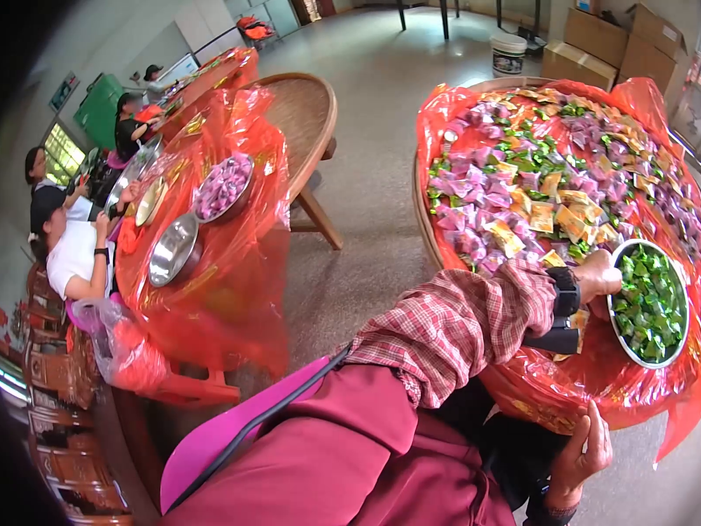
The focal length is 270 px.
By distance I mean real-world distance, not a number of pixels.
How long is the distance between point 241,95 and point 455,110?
0.813m

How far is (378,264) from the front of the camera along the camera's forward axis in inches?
44.48

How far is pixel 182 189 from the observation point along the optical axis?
2.634ft

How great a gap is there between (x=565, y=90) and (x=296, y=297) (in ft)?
4.217

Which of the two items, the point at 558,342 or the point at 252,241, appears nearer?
the point at 558,342

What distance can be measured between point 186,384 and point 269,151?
0.846 meters

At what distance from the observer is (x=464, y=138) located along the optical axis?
493 mm

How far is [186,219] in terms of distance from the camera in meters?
0.657

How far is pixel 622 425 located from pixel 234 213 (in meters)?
0.904

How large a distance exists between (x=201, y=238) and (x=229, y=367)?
655 mm

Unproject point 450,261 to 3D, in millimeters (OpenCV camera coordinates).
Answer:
(146, -3, 377)

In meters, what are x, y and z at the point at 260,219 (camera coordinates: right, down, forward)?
(-0.192, -0.091, 0.541)

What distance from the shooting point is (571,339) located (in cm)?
21.4

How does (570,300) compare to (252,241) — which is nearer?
(570,300)

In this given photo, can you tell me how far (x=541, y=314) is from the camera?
189mm

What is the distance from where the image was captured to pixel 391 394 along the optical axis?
0.166 meters

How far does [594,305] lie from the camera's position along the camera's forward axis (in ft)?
0.866

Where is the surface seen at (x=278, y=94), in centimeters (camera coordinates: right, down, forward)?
(-32.4, -68.1, 92.4)

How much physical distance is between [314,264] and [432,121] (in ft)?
2.893

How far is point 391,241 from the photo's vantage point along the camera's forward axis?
115.7 cm
